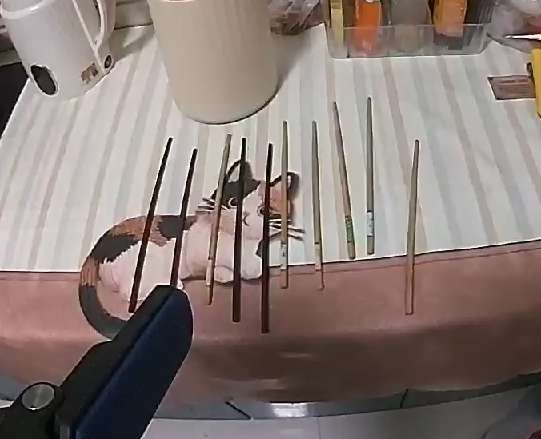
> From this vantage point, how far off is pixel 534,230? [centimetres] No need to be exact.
~51 centimetres
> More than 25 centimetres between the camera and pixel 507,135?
yes
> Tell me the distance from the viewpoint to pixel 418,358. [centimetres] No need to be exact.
~53 centimetres
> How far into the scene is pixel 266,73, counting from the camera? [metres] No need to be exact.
~0.63 metres
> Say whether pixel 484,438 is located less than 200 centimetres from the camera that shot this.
yes
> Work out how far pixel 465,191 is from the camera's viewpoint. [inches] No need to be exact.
~22 inches
